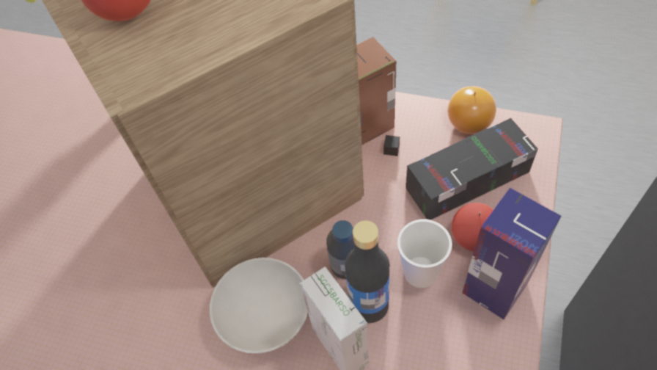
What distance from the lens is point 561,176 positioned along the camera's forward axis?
6.491 feet

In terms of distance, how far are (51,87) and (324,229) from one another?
65.7cm

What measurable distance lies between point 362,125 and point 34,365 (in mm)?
638

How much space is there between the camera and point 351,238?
33.79 inches

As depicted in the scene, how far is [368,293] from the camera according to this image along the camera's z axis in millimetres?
795

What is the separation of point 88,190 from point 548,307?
1.313 metres

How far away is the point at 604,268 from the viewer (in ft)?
4.545

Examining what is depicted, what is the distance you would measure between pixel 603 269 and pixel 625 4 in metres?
1.470

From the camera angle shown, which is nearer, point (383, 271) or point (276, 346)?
point (383, 271)

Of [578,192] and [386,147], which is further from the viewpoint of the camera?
[578,192]

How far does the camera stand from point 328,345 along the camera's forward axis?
82.8cm

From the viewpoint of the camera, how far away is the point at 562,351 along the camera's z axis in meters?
1.653

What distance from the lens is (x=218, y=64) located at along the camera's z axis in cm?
61.9

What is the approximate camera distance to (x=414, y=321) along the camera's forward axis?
88.8 centimetres

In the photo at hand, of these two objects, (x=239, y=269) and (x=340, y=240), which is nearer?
(x=340, y=240)

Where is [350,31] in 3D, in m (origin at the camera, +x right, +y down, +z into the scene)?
(0.026, -0.179, 0.695)

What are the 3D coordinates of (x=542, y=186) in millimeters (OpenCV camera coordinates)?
(357, 3, 997)
